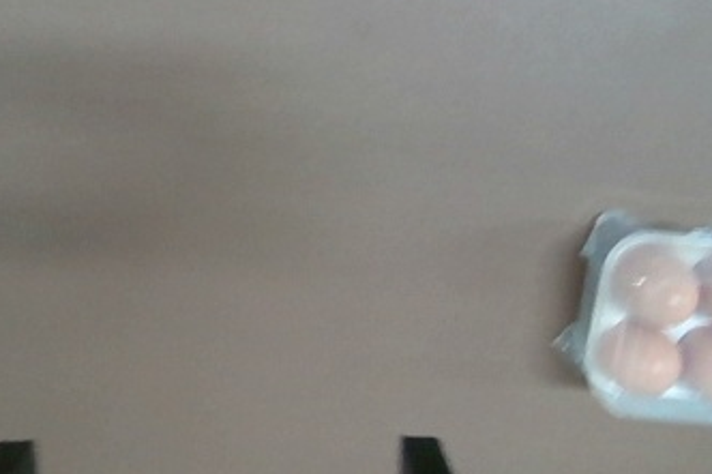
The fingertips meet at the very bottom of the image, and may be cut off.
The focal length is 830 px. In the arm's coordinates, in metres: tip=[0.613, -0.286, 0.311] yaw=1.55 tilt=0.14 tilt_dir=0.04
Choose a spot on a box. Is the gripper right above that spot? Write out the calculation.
Box: pixel (663, 410)
Where the gripper would land: (249, 143)
Error right in the picture ≈ 0.229 m
Error up in the picture ≈ -0.150 m
Picture right, in the arm's axes = (cos(yaw), sin(yaw)) = (cos(1.55), sin(1.55)) = (0.021, 1.000)
Picture up, in the arm's axes = (-sin(yaw), cos(yaw)) = (-1.000, 0.021)
Move = error right · picture right + error up · picture up = 0.229 · (0.021, 1.000) + (-0.150) · (-1.000, 0.021) = (0.155, 0.226) m
New position = tip + move = (0.613, -0.286) + (0.155, 0.226) = (0.768, -0.060) m
Length of the move = √(0.155² + 0.226²) = 0.274 m
Lined up (within 0.02 m)? 0.274 ≥ 0.02, so no
